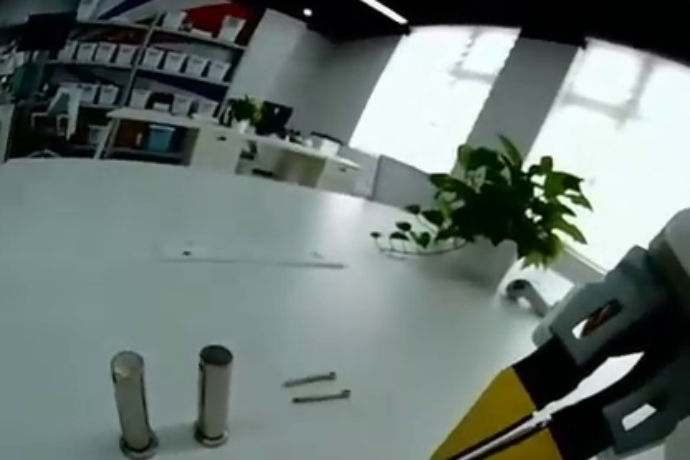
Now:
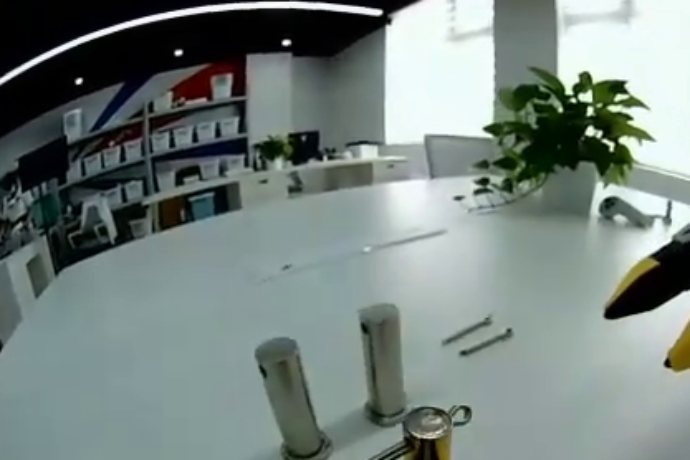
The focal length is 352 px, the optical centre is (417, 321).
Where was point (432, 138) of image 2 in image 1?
[386, 160]
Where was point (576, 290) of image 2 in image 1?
[435, 367]
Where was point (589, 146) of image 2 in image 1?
[520, 228]
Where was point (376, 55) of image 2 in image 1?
[380, 59]
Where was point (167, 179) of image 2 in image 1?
[141, 97]
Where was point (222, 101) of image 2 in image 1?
[223, 43]
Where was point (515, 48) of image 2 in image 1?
[505, 105]
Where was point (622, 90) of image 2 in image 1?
[575, 186]
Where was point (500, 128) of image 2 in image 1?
[443, 181]
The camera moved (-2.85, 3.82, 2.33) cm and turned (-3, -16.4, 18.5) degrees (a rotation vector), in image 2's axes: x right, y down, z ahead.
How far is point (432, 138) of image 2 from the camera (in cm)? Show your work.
In image 1: (386, 160)
Lens distortion: too large to triangulate
Estimated depth ≈ 152.3 cm
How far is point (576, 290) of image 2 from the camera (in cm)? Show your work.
In image 1: (435, 367)
Lens distortion: too large to triangulate
Estimated depth ≈ 34.6 cm
